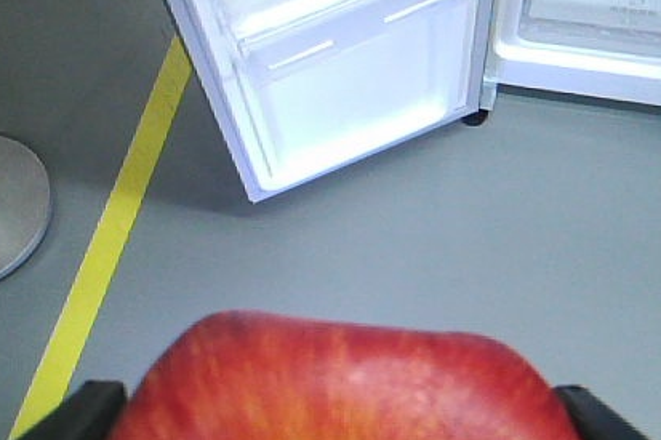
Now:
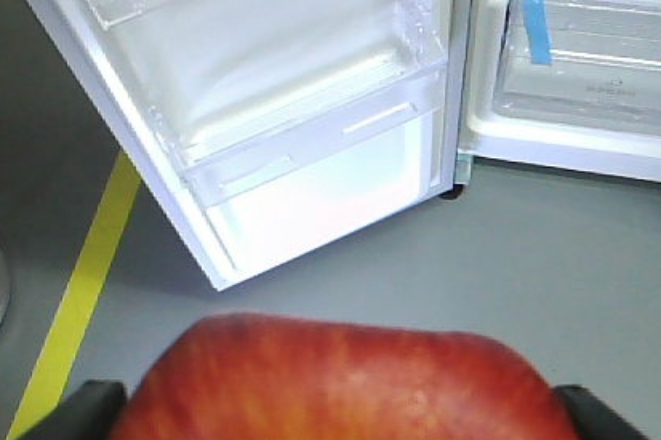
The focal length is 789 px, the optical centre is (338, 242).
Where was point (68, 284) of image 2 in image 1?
[107, 200]
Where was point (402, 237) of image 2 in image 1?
[428, 159]
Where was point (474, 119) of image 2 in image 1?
[500, 43]
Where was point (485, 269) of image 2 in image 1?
[508, 189]
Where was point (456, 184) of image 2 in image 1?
[481, 109]
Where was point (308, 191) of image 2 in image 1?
[343, 98]
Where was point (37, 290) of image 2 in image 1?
[78, 205]
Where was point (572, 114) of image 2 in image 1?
[594, 39]
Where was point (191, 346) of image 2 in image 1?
on the gripper
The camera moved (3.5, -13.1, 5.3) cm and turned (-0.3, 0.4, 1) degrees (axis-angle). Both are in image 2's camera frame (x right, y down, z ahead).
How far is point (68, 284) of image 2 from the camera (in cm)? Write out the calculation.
Match in image 1: (107, 200)
Lens distortion: small
Corrected for the turn = (107, 200) rotated by (0.3, -0.4, -1) degrees = (100, 200)
Disparity in y = 200 − 284 = -84 px
Pixels from centre = 200 − 242 = -42 px
Depth = (focal length × move down − pixels from centre × move ahead) / disparity = (789 × (-13.1) − (-42) × 5.3) / (-84) = (-10335.9 − (-222.6)) / (-84) = -10113.3 / (-84) = 120.4 cm
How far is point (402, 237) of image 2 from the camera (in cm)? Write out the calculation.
Match in image 1: (428, 159)
Lens distortion: small
Corrected for the turn = (428, 159) rotated by (0.3, -0.4, -1) degrees = (421, 153)
Disparity in y = 153 − 237 = -84 px
Pixels from centre = 153 − 242 = -89 px
Depth = (focal length × move down − pixels from centre × move ahead) / disparity = (789 × (-13.1) − (-89) × 5.3) / (-84) = (-10335.9 − (-471.7)) / (-84) = -9864.2 / (-84) = 117.4 cm
